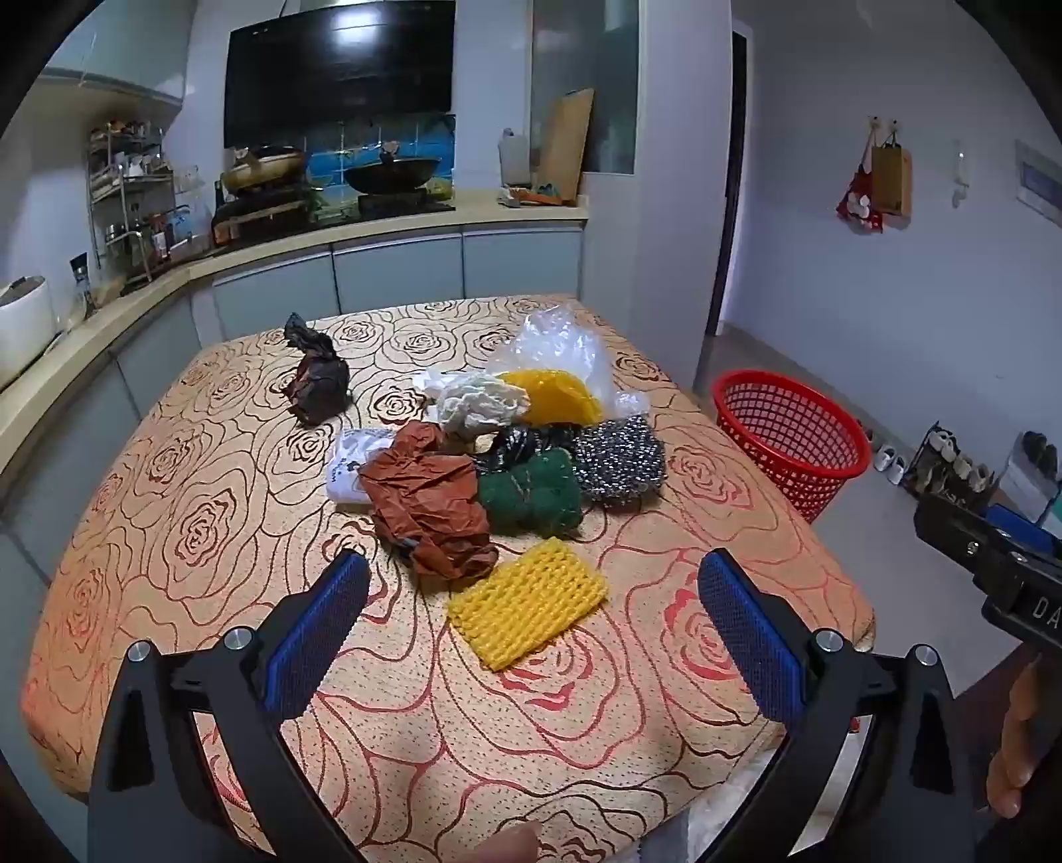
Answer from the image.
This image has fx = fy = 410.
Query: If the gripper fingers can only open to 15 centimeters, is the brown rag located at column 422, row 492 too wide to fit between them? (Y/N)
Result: N.
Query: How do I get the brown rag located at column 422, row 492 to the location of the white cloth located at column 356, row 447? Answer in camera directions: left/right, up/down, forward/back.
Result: 6.2 centimeters to the left, then 2.3 centimeters up, then 5.1 centimeters forward.
